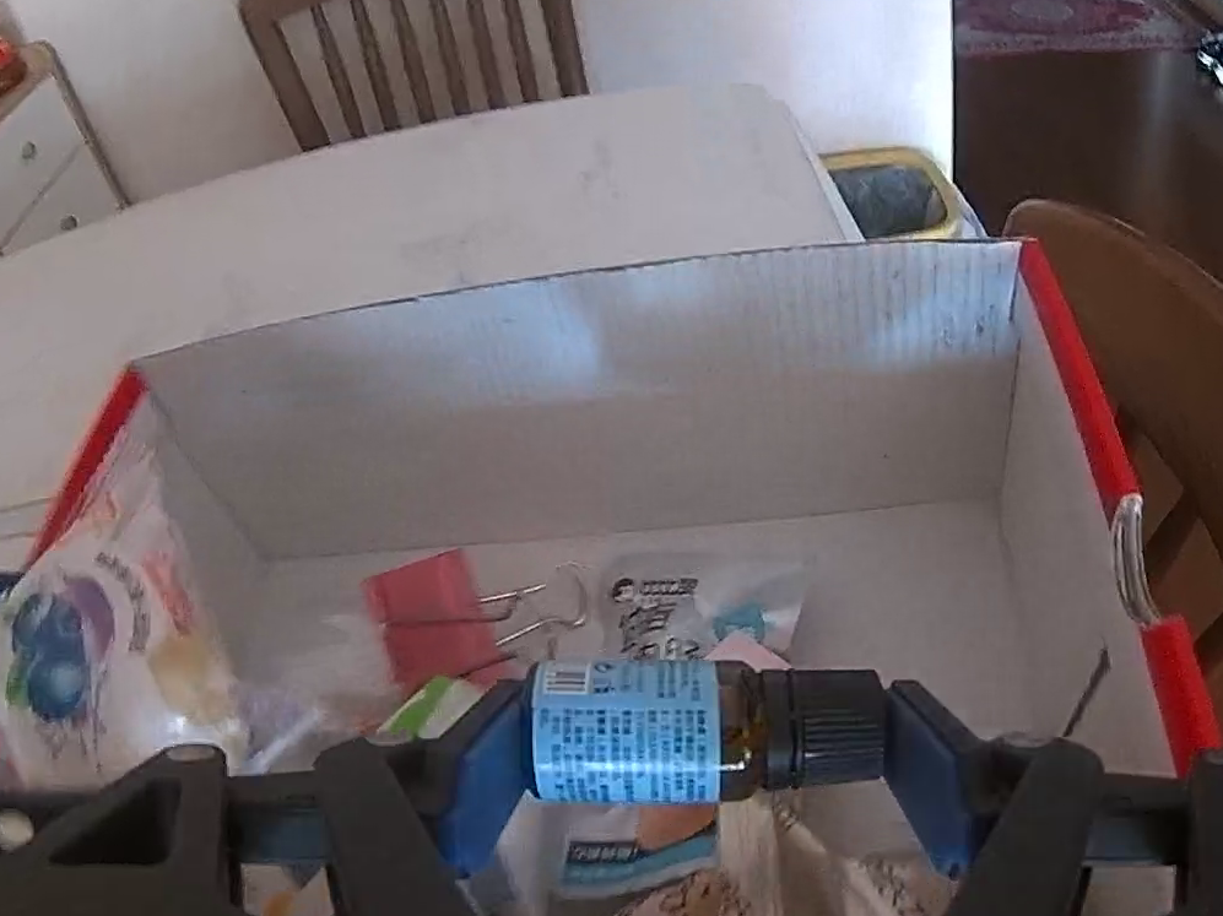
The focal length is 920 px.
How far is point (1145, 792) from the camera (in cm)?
8.3
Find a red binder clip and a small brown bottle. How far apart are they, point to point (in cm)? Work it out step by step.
Red binder clip: pixel (421, 617), depth ≈ 25.6 cm
Small brown bottle: pixel (694, 731), depth ≈ 12.7 cm
Difference across the image ≈ 8.3 cm
Depth difference = 25.6 − 12.7 = 12.9 cm
Straight-line distance = √(difference across the image² + depth difference²) = √(8.3² + 12.9²) = 15.3 cm
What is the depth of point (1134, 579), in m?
0.163
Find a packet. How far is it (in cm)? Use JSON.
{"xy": [80, 655], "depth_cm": 13.8}
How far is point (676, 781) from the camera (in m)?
0.125
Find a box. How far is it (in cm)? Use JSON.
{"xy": [1070, 466], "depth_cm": 19.7}
